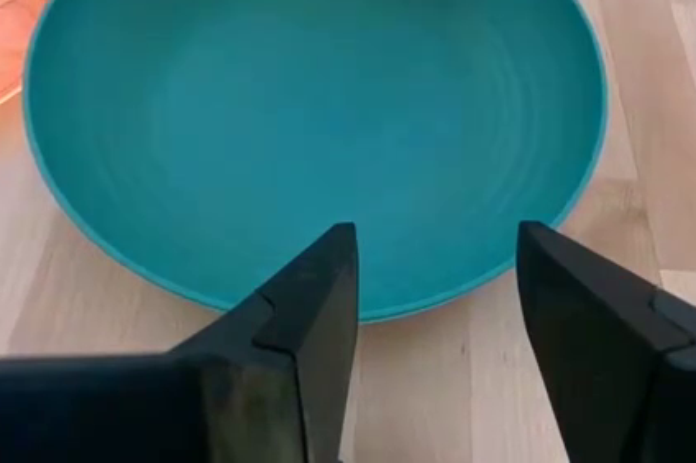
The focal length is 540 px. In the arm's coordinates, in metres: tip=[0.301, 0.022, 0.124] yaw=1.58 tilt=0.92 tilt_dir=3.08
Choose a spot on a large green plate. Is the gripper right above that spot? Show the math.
Large green plate: pixel (314, 59)
Where the gripper would land: (381, 380)
Error right in the image ≈ -0.037 m
Error up in the image ≈ 0.154 m
Image right, in the arm's axes = (cos(yaw), sin(yaw)) = (cos(1.58), sin(1.58)) = (-0.009, 1.000)
Image up, in the arm's axes = (-sin(yaw), cos(yaw)) = (-1.000, -0.009)
Move = error right × image right + error up × image up = -0.037 × (-0.009, 1.000) + 0.154 × (-1.000, -0.009) = (-0.154, -0.038) m
Goal = tip + move = (0.301, 0.022) + (-0.154, -0.038) = (0.147, -0.016) m
Length of the move = √((-0.154)² + (-0.038)²) = 0.159 m
Lined up (within 0.02 m)? 0.159 ≥ 0.02, so no
